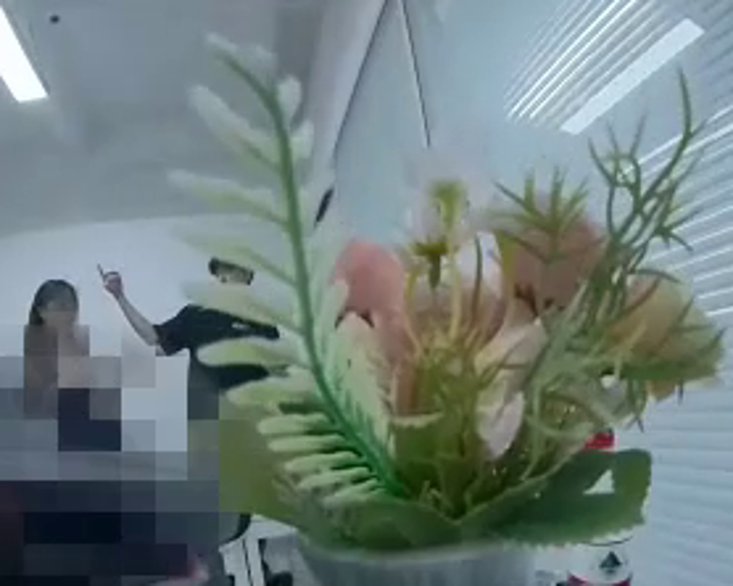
Q: distance from camera to point (359, 80) in m? Just the number.
A: 1.78
Q: I want to know how far point (359, 80) is from point (378, 135). Use m. Just the number.
A: 0.45
Q: So which is further, point (378, 135) or point (573, 109)?
A: point (378, 135)
Q: Need to know the nearer one: point (510, 106) or point (156, 204).
A: point (510, 106)
Q: What is the true 3D distance from point (573, 109) to point (156, 204) in m? Just the number.
A: 3.14
Q: What distance is point (122, 265) from the camera at in m? Just the number.
A: 2.85
